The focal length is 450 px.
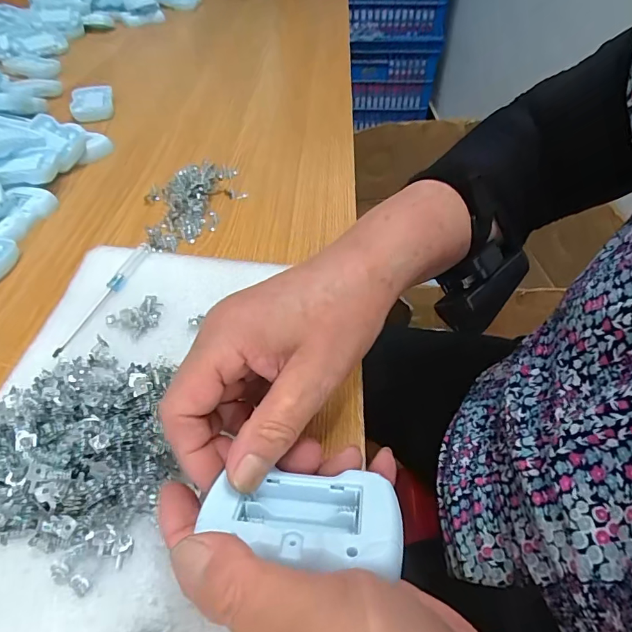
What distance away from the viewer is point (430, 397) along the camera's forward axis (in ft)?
1.97

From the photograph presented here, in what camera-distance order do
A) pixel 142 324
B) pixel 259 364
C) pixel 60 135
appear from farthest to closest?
pixel 60 135 > pixel 142 324 > pixel 259 364

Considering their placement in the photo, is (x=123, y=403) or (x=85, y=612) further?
(x=123, y=403)

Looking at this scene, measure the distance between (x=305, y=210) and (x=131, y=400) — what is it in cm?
28.2

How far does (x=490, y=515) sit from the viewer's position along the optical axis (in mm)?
306

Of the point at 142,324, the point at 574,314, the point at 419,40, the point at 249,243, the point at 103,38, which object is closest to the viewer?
the point at 574,314

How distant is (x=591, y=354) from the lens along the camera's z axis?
244 mm

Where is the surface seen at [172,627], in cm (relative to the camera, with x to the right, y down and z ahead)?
(-6.8, 14.7, 21.1)

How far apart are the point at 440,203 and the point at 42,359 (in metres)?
0.29

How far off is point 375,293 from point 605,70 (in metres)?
0.24

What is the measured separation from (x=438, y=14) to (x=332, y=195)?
184.4 cm

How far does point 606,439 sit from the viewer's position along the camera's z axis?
225 mm

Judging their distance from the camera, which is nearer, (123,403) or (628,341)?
(628,341)

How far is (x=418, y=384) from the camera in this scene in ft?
1.98

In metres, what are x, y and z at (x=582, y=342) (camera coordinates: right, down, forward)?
(0.150, 0.015, 0.252)

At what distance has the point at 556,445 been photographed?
0.810 feet

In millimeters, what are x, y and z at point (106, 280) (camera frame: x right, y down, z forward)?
(-174, -29, 371)

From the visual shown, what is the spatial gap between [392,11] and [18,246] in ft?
6.02

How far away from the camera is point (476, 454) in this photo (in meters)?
0.34

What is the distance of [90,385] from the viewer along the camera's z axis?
0.30 meters

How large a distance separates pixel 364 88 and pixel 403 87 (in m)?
0.19

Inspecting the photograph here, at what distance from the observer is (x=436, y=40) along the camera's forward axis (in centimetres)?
193.8

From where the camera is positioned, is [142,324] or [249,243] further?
[249,243]
